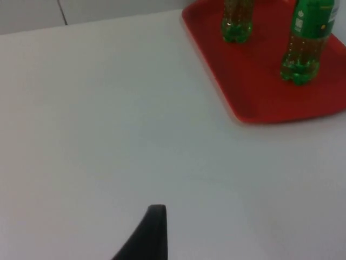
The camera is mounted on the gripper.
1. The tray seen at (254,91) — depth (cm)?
55.5 cm.
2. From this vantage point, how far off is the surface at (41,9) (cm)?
65.8 cm.
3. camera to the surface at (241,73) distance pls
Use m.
0.587 m.
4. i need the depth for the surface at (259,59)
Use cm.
60.9 cm.
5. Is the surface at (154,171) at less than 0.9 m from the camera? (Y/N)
Y.
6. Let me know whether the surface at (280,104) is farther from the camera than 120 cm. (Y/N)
N.
